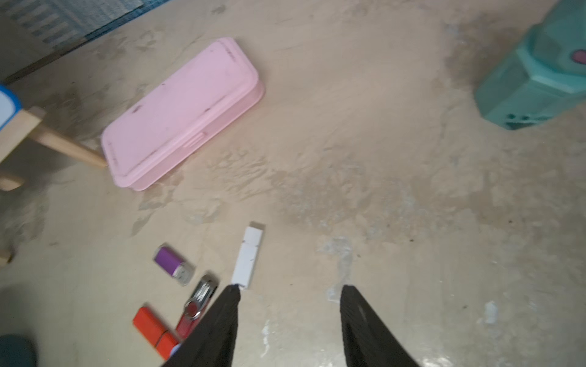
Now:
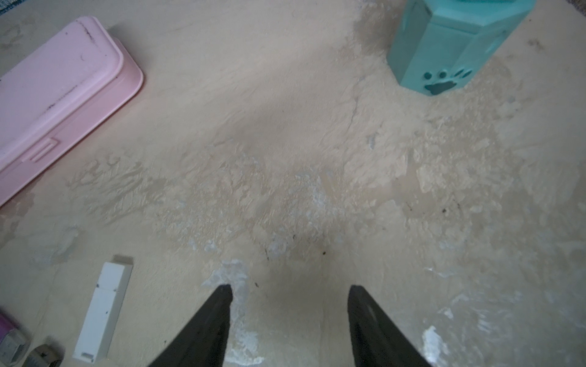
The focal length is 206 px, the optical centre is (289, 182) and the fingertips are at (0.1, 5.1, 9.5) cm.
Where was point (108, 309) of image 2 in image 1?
[253, 258]
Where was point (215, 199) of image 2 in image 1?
[325, 191]
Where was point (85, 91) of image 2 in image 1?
[231, 100]
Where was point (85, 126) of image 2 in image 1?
[222, 124]
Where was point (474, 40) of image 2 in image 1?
[560, 100]
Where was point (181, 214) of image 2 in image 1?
[299, 199]
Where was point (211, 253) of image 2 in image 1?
[323, 229]
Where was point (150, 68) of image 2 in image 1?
[267, 80]
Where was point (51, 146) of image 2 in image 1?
[200, 138]
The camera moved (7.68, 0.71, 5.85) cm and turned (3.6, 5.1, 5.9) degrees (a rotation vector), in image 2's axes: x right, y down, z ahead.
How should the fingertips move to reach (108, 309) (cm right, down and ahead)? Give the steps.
Same point in image 1: (253, 258)
Lens distortion: small
With the camera's turn undone = (253, 258) rotated by (-3.6, -5.1, -5.9) degrees = (242, 279)
Shift in x = 242 - 108 = 134 px
Pixels from centre = 242 - 289 = -47 px
Depth = (focal length · move right - pixels from centre · move ahead) / shift = (206 · 7.68 - (-47) · 5.85) / 134 = (1582.08 - (-274.95)) / 134 = 1857.03 / 134 = 13.9 cm
Right of the camera ≈ -12.2 cm
Down from the camera ≈ 8.0 cm
From the fingertips = (right, down, depth) - fingertips = (-12.2, 8.0, 13.9) - (0.1, 5.1, 9.5) = (-12.3, 2.9, 4.4) cm
Would closing now pinch that exact spot? no
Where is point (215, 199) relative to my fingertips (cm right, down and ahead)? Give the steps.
Same point in image 1: (325, 191)
Lens distortion: small
With the camera's turn undone = (325, 191) rotated by (-3.6, -5.1, -5.9) degrees = (308, 201)
Shift in x = 308 - 215 = 93 px
Pixels from centre = 308 - 289 = 19 px
Depth = (focal length · move right - pixels from centre · move ahead) / shift = (206 · 7.68 - 19 · 5.85) / 93 = (1582.08 - 111.15) / 93 = 1470.93 / 93 = 15.8 cm
Right of the camera = (x - centre x) · depth / focal length = (215 - 289) · 15.8 / 206 = -5.7 cm
Down from the camera = (y - centre y) · depth / focal length = (199 - 182) · 15.8 / 206 = 1.3 cm
From the fingertips = (right, down, depth) - fingertips = (-5.7, 1.3, 15.8) - (0.1, 5.1, 9.5) = (-5.8, -3.8, 6.3) cm
Would closing now pinch that exact spot? no
